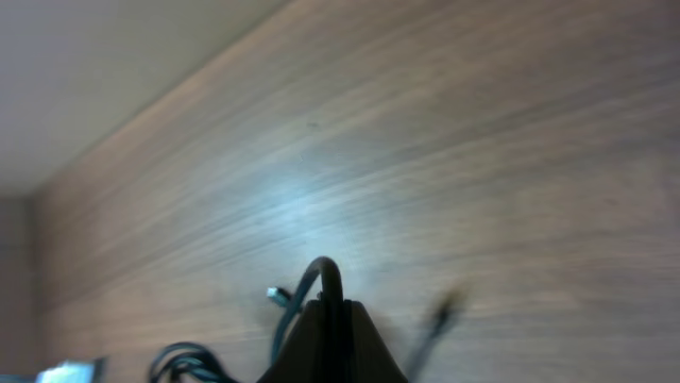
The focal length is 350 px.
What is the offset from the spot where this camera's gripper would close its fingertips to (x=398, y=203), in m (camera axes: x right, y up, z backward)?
(0.062, 0.022, -0.248)

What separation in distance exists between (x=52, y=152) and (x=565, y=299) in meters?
0.825

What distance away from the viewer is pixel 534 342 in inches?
11.04

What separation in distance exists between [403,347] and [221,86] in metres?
0.399

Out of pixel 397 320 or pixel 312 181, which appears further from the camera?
pixel 312 181

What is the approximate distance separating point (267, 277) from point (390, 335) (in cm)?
16.8

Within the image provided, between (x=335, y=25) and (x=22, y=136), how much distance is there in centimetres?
56.1

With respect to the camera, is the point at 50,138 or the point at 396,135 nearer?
the point at 396,135

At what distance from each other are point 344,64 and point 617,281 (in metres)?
0.312

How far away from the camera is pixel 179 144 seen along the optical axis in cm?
52.5

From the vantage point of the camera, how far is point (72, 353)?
2.286 ft

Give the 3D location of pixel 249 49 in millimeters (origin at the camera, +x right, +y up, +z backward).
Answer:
(-115, 185, -451)

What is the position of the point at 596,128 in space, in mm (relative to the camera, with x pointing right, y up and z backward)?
(199, 48, -261)

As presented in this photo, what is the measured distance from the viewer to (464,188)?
310 millimetres

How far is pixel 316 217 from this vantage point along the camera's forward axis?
393 millimetres

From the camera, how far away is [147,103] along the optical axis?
0.561m

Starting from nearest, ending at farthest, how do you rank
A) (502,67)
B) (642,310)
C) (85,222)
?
(642,310) < (502,67) < (85,222)

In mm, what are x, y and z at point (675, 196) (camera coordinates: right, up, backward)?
(236, -4, -238)

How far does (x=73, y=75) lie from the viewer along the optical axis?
17.85 inches

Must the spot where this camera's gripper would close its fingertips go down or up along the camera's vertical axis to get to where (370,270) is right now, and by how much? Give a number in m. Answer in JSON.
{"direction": "down", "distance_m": 0.048}

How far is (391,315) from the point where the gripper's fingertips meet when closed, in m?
0.272

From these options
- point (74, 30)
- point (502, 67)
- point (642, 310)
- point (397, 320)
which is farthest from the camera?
point (74, 30)

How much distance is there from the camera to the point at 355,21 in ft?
1.213

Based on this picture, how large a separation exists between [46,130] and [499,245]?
696 mm

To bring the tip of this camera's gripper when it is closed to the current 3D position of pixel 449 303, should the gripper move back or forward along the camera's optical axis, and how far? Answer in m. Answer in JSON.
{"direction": "forward", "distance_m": 0.221}

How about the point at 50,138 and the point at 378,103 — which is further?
the point at 50,138

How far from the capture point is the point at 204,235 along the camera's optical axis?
492mm
